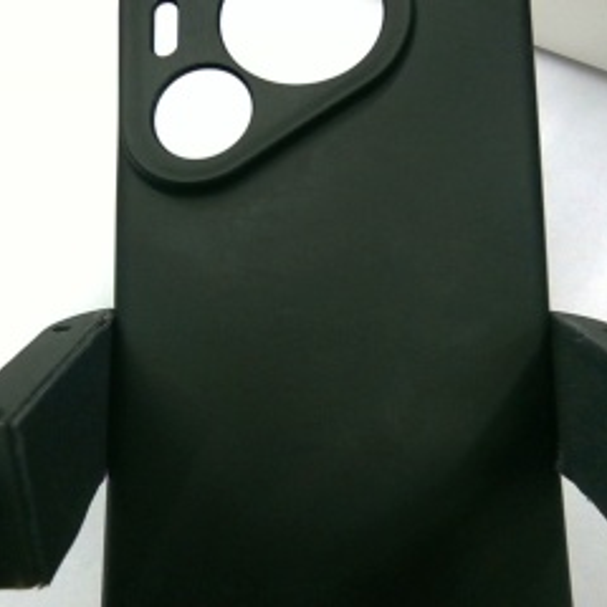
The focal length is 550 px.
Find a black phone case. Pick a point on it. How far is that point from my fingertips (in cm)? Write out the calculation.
Where the fingertips would meet: pixel (330, 340), depth ≈ 11.4 cm
Black phone case: pixel (332, 476), depth ≈ 8.7 cm
Forward = object depth − fingertip depth = 8.7 − 11.4 = -2.7 cm
Right of the fingertips ≈ -0.2 cm
Down from the fingertips ≈ 2.0 cm
Distance = √(forward² + right² + down²) = √((-2.7)² + (-0.2)² + 2.0²) = 3.4 cm
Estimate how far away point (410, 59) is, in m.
0.090
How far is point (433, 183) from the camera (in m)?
0.087
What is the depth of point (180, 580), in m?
0.087
